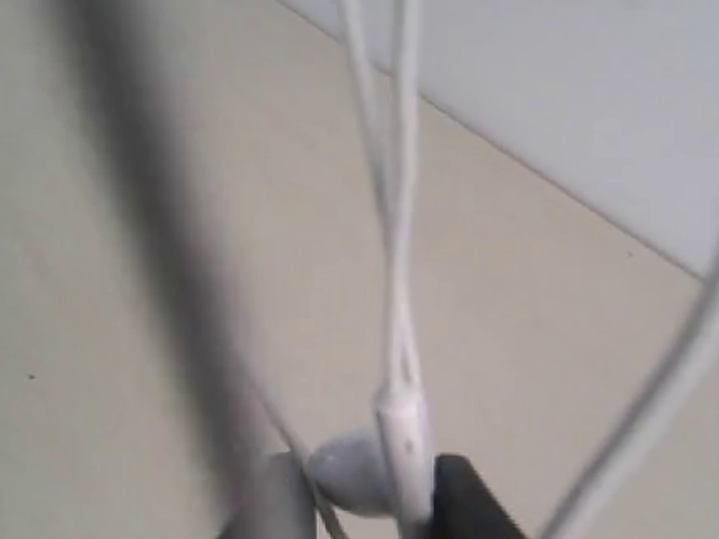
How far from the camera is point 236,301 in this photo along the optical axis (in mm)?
435

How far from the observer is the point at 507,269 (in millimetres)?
456

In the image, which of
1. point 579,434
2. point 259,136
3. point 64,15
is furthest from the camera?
point 64,15

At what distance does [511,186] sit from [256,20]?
0.926 ft

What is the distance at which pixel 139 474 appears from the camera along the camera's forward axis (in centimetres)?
35.5

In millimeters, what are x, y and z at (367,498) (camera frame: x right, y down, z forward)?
(1, 28, 102)

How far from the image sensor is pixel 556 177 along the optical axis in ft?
1.697

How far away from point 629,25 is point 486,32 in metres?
0.113

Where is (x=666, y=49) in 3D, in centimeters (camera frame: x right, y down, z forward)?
(15.2, -10.9, 41.1)

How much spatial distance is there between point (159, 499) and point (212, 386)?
0.063 m

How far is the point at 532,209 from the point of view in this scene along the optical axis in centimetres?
49.4

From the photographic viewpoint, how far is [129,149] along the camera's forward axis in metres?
0.538

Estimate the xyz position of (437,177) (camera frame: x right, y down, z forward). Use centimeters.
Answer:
(5.0, -5.8, 51.9)

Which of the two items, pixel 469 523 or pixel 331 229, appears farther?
pixel 331 229

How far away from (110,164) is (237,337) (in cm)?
17.8

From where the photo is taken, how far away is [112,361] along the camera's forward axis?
40.3cm

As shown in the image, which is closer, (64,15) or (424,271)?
(424,271)

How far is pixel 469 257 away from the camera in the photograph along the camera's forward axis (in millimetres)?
463

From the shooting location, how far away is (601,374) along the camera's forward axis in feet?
1.303

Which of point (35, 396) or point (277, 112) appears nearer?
point (35, 396)

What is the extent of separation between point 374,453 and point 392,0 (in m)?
0.503

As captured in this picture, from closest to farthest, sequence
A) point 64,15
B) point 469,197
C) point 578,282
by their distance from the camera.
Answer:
1. point 578,282
2. point 469,197
3. point 64,15

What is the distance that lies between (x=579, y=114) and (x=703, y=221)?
94mm
